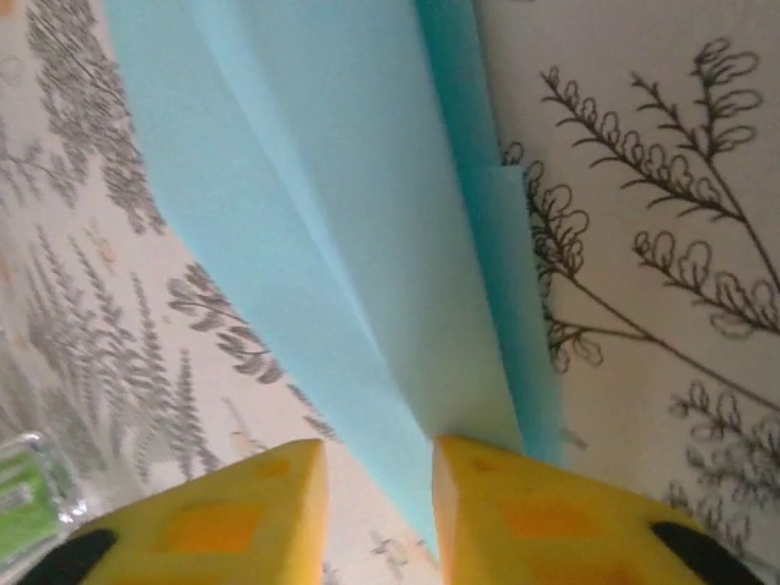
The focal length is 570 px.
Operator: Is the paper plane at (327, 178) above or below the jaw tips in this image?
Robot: above
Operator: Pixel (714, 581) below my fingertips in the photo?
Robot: yes
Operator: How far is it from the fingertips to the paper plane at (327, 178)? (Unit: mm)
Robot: 48 millimetres
